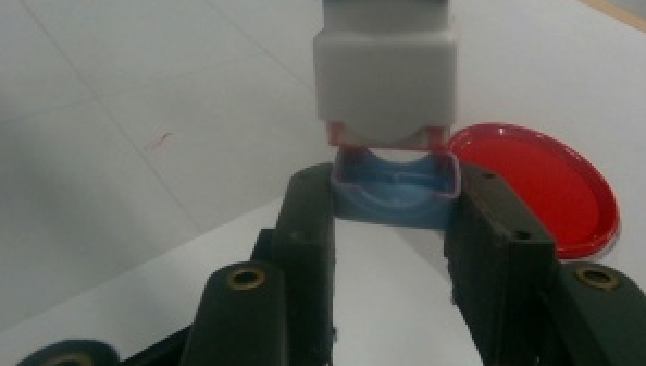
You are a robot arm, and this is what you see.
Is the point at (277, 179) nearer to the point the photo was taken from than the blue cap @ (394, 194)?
No

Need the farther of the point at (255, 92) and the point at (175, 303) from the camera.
Of the point at (255, 92) and the point at (175, 303), the one farther from the camera is the point at (255, 92).

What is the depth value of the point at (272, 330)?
The distance between the lens and the point at (272, 330) is 57 millimetres.

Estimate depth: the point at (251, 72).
The camera sees the point at (251, 72) at a depth of 245 millimetres.

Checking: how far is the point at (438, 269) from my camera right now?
The point at (438, 269) lies at roughly 173 millimetres from the camera.

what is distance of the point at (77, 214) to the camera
The picture puts the point at (77, 214) at a depth of 171 millimetres.

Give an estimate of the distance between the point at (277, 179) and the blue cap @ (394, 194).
From the point at (277, 179) to the blue cap @ (394, 194) it is 115 millimetres.

